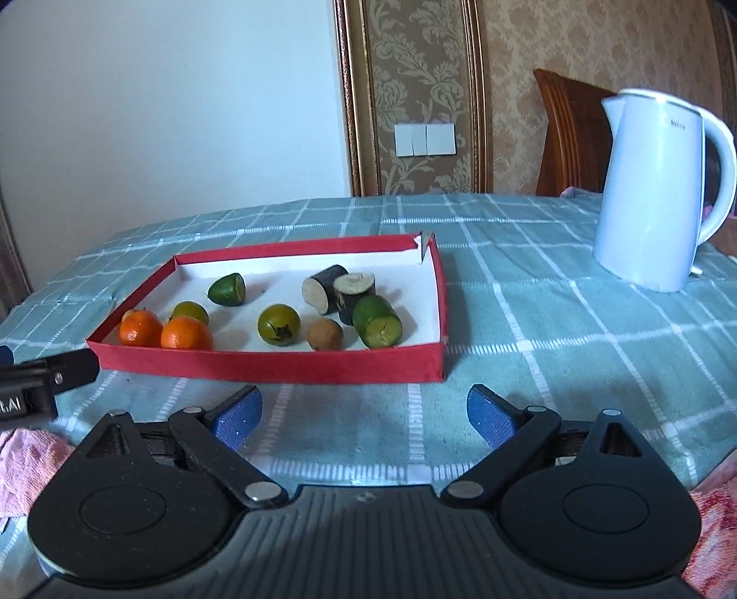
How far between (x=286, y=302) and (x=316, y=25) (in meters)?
0.84

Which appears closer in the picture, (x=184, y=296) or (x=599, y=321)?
(x=599, y=321)

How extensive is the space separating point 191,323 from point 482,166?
3.041ft

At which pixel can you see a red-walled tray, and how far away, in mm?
[276, 366], 221 mm

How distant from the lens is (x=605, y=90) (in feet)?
2.77

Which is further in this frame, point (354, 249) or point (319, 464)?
point (354, 249)

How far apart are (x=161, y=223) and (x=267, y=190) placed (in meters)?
0.32

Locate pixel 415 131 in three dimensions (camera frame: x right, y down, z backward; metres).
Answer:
(0.134, -0.466, -0.821)

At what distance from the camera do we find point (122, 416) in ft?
0.25

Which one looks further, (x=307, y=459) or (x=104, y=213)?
(x=104, y=213)

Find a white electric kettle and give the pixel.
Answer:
(659, 194)

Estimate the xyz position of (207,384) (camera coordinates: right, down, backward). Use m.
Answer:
(-0.120, 0.059, -0.239)

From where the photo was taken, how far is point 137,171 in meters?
0.80

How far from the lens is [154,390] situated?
9.19 inches

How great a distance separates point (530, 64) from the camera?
2.657 ft

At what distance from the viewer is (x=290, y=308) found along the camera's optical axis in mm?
266

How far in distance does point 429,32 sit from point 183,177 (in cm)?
79.5

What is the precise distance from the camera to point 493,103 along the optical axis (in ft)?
2.84

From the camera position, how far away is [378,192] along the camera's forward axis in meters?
0.88
